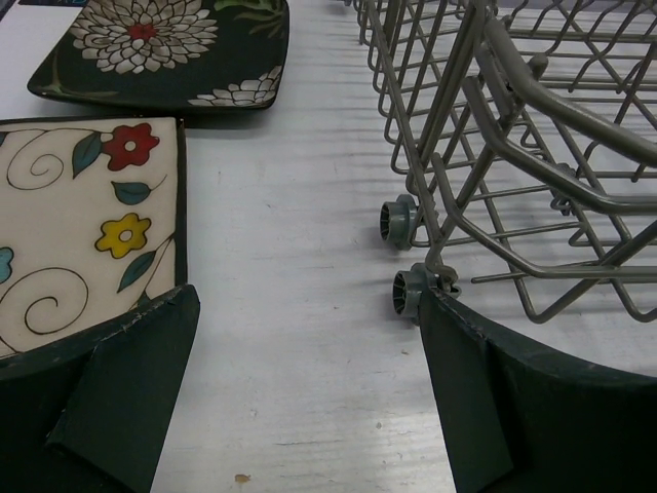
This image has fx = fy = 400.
Which lateral side of the fingertips, as seen in the photo, is the black floral square plate at (181, 57) on?
=> Left
The cream floral square plate at (92, 189) won't move. To reach it, does the black floral square plate at (181, 57) go up or down in the image?
=> Down
For the gripper to distance itself from the cream floral square plate at (92, 189), does it need to move left or right?
=> Right
